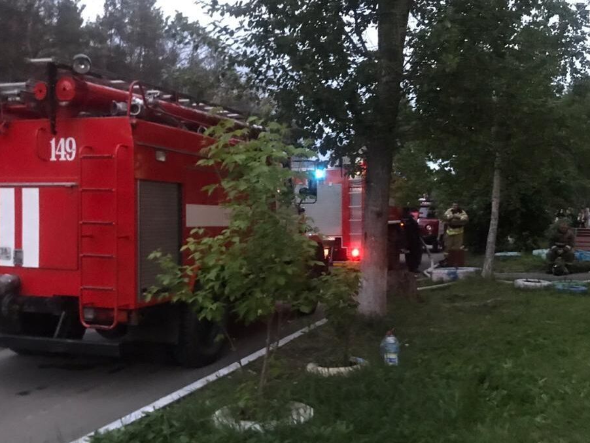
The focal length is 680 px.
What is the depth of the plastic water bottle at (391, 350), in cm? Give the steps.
Edges: (390, 330), (390, 365)
Physical size ≈ 34.0 cm
Size in pixels = 365 - 330 = 35 px
Distance from the camera = focal length × physical size / size in pixels = 680 × 34.0 / 35 = 660.6 cm
